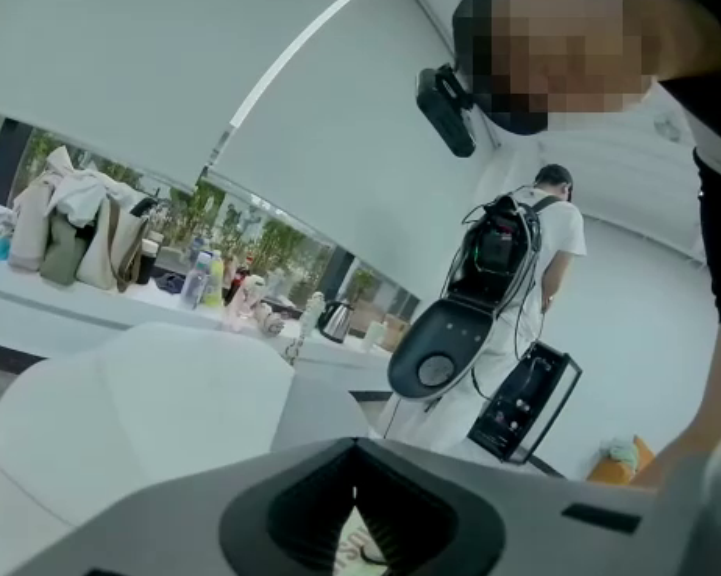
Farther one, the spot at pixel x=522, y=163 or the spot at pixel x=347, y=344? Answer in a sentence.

The spot at pixel x=522, y=163 is farther.

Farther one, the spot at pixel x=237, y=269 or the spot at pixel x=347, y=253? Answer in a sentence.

The spot at pixel x=347, y=253 is farther.

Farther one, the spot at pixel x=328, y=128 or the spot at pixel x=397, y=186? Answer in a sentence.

The spot at pixel x=397, y=186 is farther.

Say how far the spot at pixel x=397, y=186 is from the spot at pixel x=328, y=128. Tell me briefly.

Straight line: 0.55 m.

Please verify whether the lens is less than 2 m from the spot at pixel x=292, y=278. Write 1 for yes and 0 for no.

1

